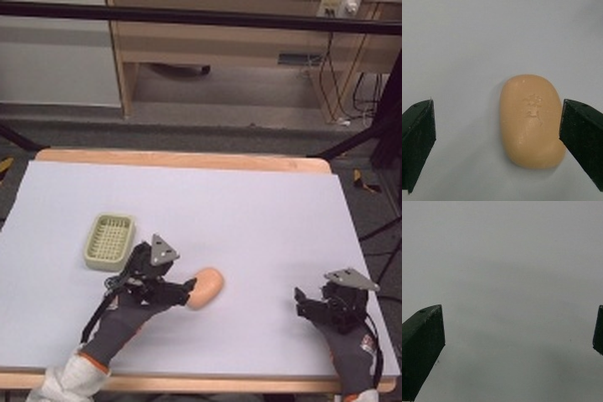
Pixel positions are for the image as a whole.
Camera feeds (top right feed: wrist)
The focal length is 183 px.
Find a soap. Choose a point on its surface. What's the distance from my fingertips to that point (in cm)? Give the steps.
Where the fingertips would meet: at (494, 112), depth ≈ 11.4 cm
Soap: at (532, 119), depth ≈ 15.4 cm
Forward = object depth - fingertip depth = 15.4 - 11.4 = 4.0 cm
Right of the fingertips ≈ 3.5 cm
Down from the fingertips ≈ 0.8 cm
Distance = √(forward² + right² + down²) = √(4.0² + 3.5² + 0.8²) = 5.4 cm
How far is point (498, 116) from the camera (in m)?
0.183
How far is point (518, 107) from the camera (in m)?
0.162
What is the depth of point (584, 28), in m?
0.249
